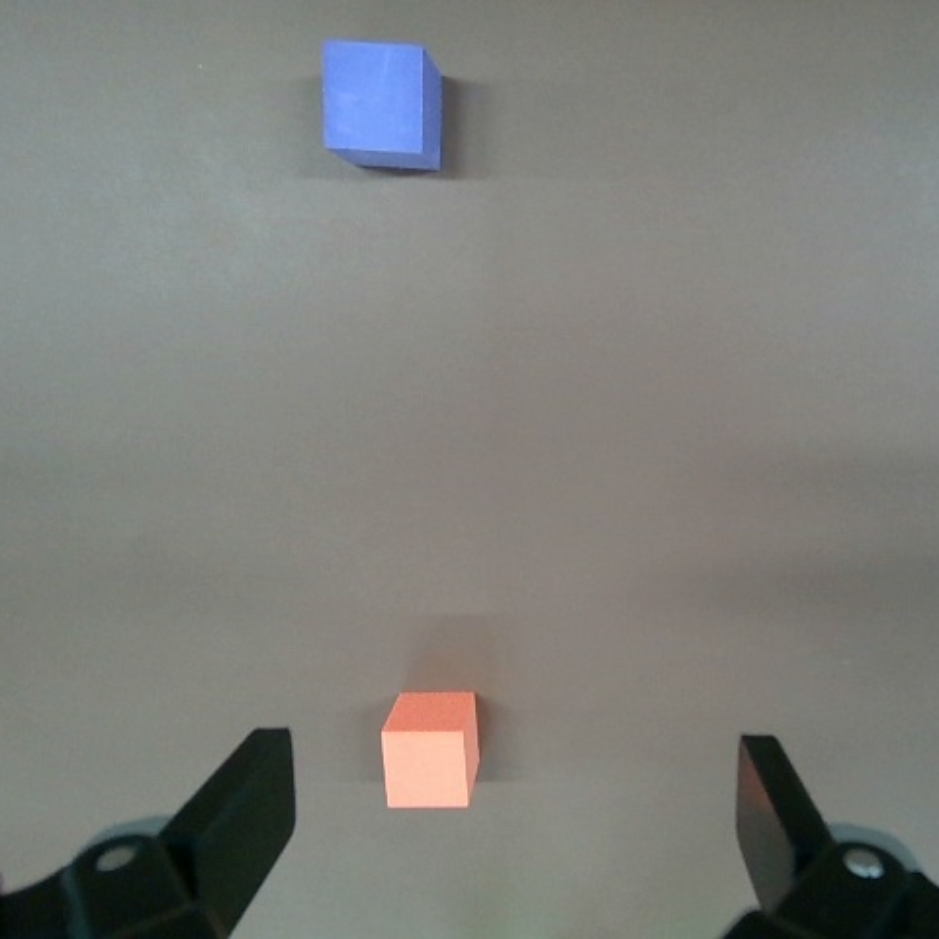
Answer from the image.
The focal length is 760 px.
Relative to my fingertips, how far to the side is the orange block @ (431, 742)? 8.7 cm left.
Relative to my fingertips, how far to the side is the blue block @ (382, 87)? 9.9 cm left.
Along the tool's pointing axis, how far past the tip is the blue block @ (382, 87)? ~31.6 cm.
